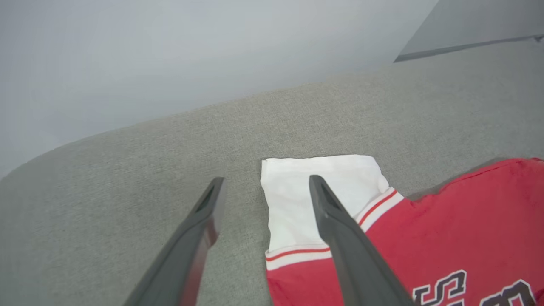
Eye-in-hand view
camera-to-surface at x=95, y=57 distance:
33.4cm
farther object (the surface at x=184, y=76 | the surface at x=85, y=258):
the surface at x=184, y=76
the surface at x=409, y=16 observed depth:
46.9cm
